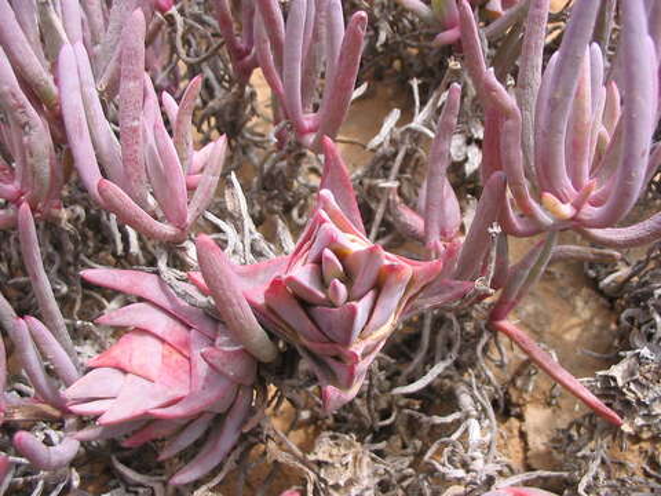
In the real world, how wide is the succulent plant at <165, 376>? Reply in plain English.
It's about 5cm across.
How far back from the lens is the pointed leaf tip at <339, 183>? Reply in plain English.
Looks like 24cm.
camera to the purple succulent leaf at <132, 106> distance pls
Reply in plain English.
25cm, roughly.
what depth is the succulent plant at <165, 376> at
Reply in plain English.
That's 24cm.
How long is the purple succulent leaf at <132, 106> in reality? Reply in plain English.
I make the purple succulent leaf at <132, 106> about 4cm.
